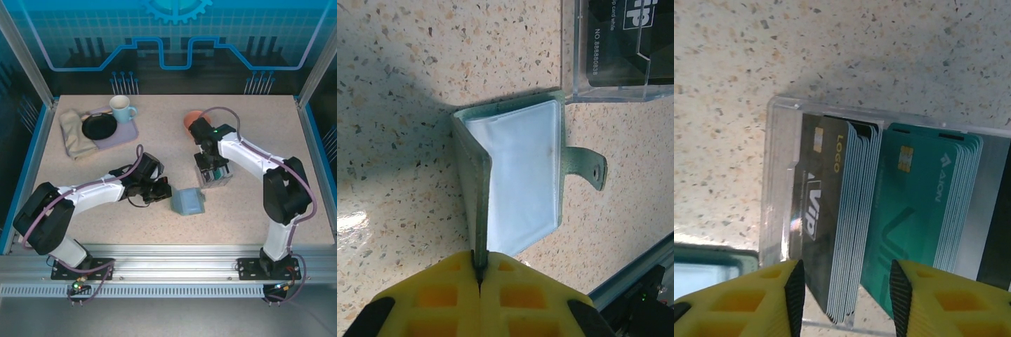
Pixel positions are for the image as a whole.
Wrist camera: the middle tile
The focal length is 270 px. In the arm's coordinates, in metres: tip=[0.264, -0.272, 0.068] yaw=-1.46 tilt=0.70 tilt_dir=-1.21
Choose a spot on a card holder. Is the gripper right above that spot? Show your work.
Card holder: pixel (522, 176)
Going straight down, the gripper lands at: (408, 209)
Gap right in the picture ≈ 0.072 m
Gap up in the picture ≈ 0.004 m
Picture right, in the arm's axes = (cos(yaw), sin(yaw)) = (cos(-1.46), sin(-1.46)) = (0.111, -0.994)
Picture up, in the arm's axes = (-sin(yaw), cos(yaw)) = (0.994, 0.111)
Move = gap right * picture right + gap up * picture up = 0.072 * (0.111, -0.994) + 0.004 * (0.994, 0.111) = (0.012, -0.071) m
Target = tip + move = (0.264, -0.272) + (0.012, -0.071) = (0.276, -0.343) m
Length of the move = sqrt(0.012^2 + (-0.071)^2) = 0.072 m
Lined up (within 0.02 m)? 0.072 >= 0.02, so no
